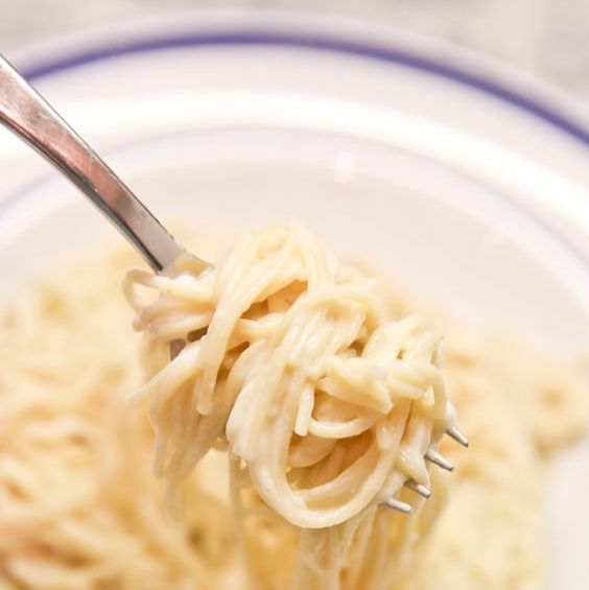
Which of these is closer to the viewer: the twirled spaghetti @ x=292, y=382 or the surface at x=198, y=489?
twirled spaghetti @ x=292, y=382
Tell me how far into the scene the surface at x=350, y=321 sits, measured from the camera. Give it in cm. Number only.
24.4
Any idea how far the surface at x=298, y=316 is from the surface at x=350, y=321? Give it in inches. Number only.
0.4
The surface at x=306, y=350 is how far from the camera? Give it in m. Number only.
0.237
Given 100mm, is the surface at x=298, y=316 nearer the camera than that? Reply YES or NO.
NO
